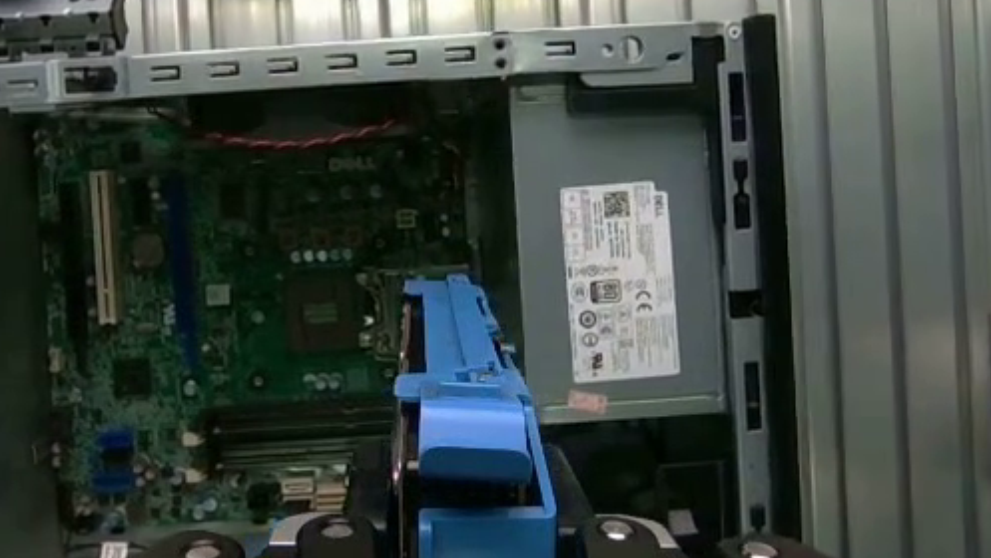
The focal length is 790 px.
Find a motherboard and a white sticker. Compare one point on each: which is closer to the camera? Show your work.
Motherboard: pixel (228, 270), depth ~ 45.1 cm
White sticker: pixel (619, 260), depth ~ 31.2 cm
Compare the depths: 31.2 < 45.1
Answer: white sticker
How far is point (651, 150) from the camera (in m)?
0.311
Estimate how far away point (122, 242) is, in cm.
44.6
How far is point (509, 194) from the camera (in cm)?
32.8
